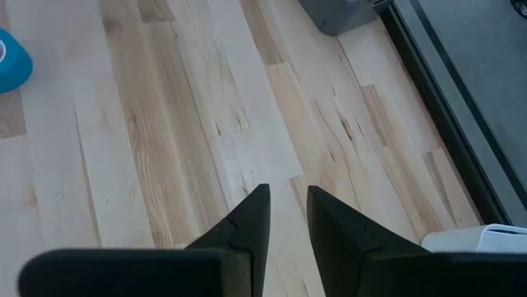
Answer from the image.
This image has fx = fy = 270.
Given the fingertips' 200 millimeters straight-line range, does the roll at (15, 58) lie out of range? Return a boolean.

True

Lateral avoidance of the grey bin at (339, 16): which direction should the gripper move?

Left

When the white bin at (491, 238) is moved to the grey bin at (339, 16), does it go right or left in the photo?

Left

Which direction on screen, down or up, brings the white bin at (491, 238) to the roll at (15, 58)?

Up

